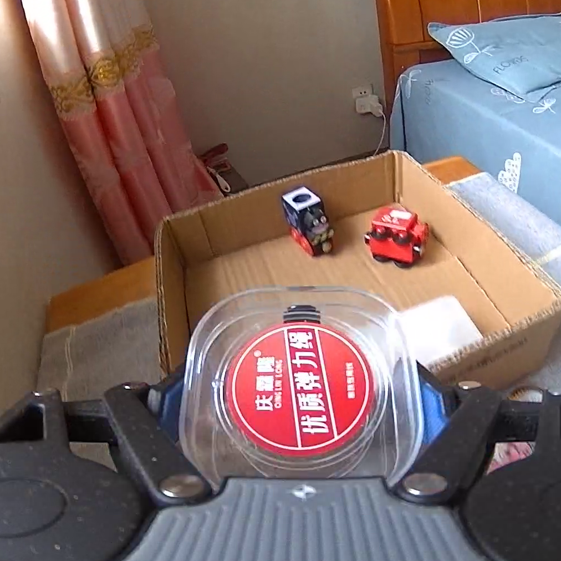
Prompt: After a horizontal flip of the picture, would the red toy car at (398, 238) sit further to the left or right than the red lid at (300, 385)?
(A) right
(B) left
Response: B

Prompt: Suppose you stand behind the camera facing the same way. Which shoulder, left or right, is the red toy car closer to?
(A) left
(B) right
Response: B

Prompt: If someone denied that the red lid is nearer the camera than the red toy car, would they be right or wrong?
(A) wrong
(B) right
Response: A

